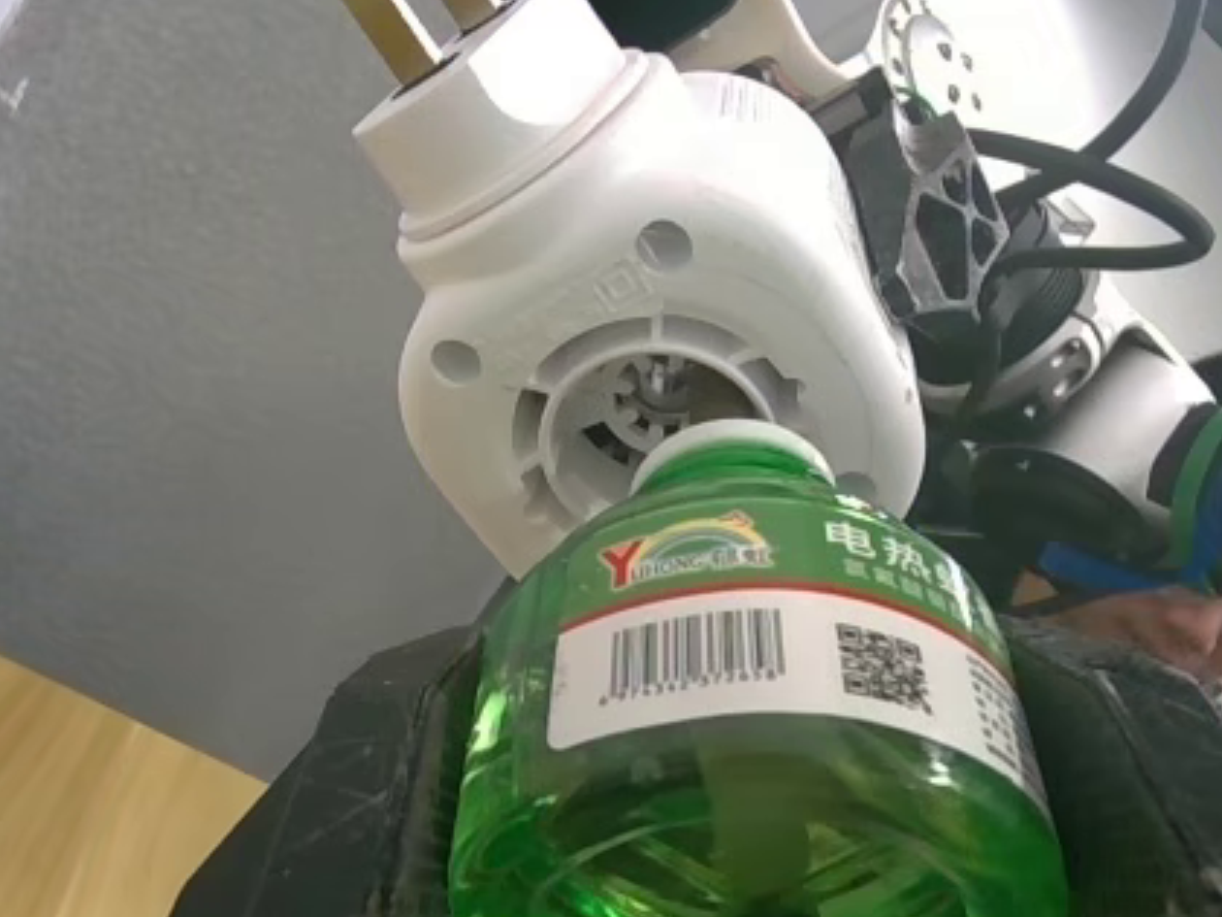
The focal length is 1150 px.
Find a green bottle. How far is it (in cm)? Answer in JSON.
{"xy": [752, 836], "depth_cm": 7.0}
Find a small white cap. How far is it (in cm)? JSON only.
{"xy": [728, 429], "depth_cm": 10.3}
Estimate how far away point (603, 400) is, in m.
0.135
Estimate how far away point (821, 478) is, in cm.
9.9
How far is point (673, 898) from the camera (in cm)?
7.6
